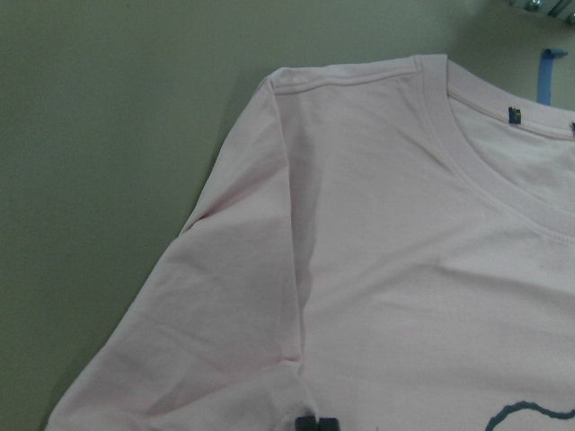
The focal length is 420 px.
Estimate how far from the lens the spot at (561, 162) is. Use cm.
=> About 26.9 cm from the camera.
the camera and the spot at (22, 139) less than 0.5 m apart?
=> Yes
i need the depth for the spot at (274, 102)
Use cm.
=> 25.1 cm.
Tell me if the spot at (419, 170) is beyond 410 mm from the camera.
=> No
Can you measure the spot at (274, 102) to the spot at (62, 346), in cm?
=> Straight line: 17.1 cm.
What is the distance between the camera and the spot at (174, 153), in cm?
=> It's 23.2 cm away.
